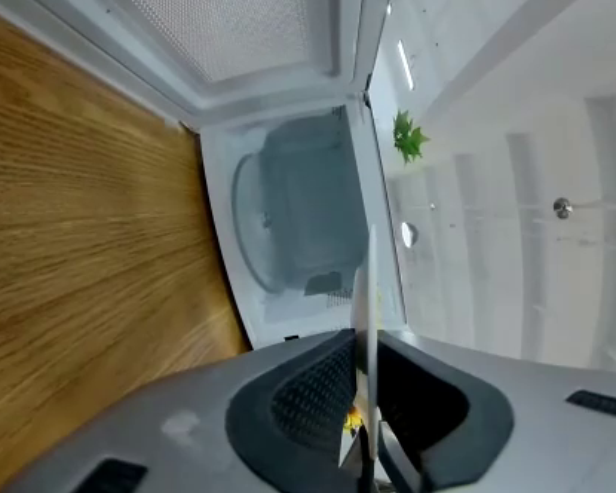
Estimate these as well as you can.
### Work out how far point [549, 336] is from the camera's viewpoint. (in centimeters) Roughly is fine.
Depth: 197 centimeters.

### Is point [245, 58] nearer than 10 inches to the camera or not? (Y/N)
Y

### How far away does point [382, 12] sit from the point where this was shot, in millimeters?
I'd estimate 112 millimeters.

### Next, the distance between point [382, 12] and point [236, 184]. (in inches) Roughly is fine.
Best guess: 11 inches.

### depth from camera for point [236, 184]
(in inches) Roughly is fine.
13 inches, roughly.

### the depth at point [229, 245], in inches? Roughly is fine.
It's about 13 inches away.

